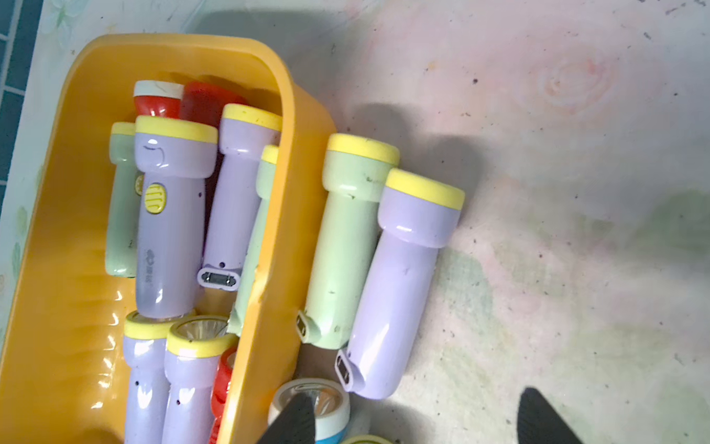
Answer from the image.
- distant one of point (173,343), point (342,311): Point (173,343).
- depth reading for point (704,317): 14.9 cm.
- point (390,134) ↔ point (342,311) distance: 11.4 cm.
